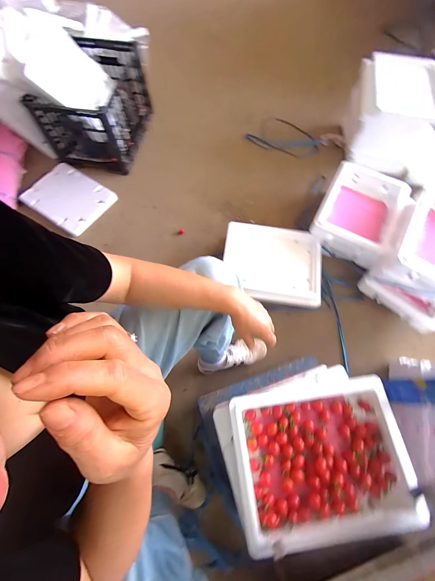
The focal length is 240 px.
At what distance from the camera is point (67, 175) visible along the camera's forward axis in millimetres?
1141

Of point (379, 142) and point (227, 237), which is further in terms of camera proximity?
point (379, 142)

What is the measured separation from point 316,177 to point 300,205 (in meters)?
0.214

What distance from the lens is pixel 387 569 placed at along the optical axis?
392 millimetres

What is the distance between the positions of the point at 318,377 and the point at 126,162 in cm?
117.8

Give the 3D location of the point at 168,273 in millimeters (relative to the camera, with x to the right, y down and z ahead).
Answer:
(-88, -31, 432)

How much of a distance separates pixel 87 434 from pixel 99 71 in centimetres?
140.3

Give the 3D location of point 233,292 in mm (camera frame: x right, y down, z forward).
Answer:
(29, 3, 452)

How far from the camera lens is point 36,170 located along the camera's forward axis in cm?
120.3

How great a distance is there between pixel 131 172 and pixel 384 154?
1.183 meters

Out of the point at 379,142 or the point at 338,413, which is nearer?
the point at 338,413

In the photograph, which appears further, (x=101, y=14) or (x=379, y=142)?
(x=101, y=14)

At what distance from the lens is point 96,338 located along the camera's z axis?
13.8 centimetres

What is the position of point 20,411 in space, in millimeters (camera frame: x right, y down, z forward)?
(-201, 123, 246)

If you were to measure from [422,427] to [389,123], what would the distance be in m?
1.099

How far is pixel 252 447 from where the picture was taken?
51.8cm

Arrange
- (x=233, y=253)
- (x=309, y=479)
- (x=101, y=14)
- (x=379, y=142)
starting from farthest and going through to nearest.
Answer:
(x=101, y=14) → (x=379, y=142) → (x=233, y=253) → (x=309, y=479)

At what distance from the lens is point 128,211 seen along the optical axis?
42.91 inches

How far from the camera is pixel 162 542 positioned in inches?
18.08

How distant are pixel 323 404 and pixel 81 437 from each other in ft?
1.815

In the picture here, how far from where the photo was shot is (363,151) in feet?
3.597

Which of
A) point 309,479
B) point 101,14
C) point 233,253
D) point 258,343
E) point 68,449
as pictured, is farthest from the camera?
point 101,14

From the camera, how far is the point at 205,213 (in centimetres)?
107.7
